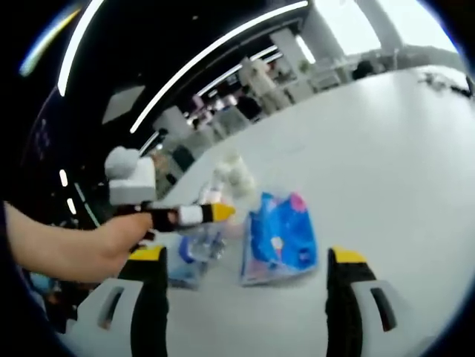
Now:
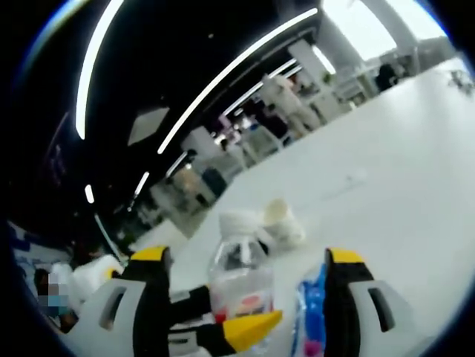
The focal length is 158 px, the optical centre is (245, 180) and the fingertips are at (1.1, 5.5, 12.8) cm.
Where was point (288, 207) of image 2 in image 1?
[238, 157]
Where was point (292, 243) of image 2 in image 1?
[242, 188]
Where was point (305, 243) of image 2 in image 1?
[254, 189]
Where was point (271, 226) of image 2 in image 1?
[223, 171]
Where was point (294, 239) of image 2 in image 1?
[244, 184]
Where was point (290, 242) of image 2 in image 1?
[240, 187]
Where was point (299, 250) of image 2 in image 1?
[250, 196]
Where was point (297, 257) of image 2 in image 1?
[246, 200]
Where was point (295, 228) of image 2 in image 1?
[244, 174]
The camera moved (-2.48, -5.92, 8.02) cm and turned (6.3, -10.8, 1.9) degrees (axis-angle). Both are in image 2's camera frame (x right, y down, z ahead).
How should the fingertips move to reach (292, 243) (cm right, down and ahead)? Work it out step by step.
Same point in image 1: (242, 188)
Lens distortion: too large to triangulate
Depth by eye ≈ 26.8 cm
Right of the camera ≈ 8.6 cm
Down from the camera ≈ 11.7 cm
From the fingertips = (right, down, depth) − fingertips = (8.6, 11.7, 26.8) − (1.1, 5.5, 12.8) = (7.5, 6.2, 14.0) cm
Between the fingers? no
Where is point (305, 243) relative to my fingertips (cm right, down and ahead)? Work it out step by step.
Same point in image 1: (254, 189)
Lens distortion: too large to triangulate
Depth by eye ≈ 26.5 cm
Right of the camera ≈ 11.2 cm
Down from the camera ≈ 11.8 cm
From the fingertips = (right, down, depth) − fingertips = (11.2, 11.8, 26.5) − (1.1, 5.5, 12.8) = (10.1, 6.3, 13.7) cm
Between the fingers? no
